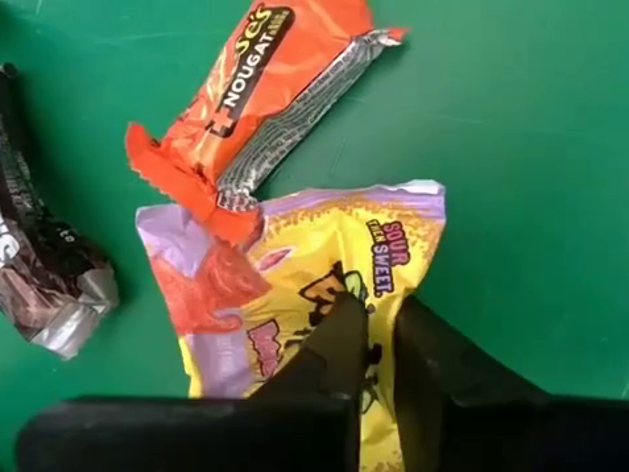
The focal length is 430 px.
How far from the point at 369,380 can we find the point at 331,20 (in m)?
0.08

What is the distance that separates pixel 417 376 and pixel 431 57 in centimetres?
7.9

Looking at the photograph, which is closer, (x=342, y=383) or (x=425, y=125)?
(x=342, y=383)

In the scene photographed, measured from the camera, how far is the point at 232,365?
4.09 inches

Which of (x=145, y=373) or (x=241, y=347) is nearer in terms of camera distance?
(x=241, y=347)

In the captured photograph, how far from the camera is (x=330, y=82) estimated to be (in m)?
0.10

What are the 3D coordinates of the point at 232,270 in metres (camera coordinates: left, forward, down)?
(0.020, 0.103, 0.008)

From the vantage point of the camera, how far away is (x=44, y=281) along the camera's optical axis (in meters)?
0.11

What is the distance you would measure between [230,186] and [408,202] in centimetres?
4.2

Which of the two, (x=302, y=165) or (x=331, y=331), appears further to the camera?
(x=302, y=165)

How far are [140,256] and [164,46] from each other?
6.0 centimetres

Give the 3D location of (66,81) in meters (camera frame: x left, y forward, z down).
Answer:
(0.073, 0.125, -0.045)

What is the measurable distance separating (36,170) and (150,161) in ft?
0.17

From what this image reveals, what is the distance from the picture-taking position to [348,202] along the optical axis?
10.3 centimetres

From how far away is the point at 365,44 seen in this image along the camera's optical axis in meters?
0.10

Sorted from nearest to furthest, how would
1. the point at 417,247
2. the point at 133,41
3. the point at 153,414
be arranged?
the point at 153,414 < the point at 417,247 < the point at 133,41

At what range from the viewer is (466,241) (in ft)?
0.35

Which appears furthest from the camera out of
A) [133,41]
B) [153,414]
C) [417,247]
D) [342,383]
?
[133,41]

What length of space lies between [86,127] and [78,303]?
5.2 centimetres

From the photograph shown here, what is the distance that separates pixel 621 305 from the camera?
0.10 meters

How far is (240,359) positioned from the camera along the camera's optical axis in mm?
104

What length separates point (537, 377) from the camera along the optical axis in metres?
0.11

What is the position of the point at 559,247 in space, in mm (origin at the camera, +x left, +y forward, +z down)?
(-60, 104, 3)
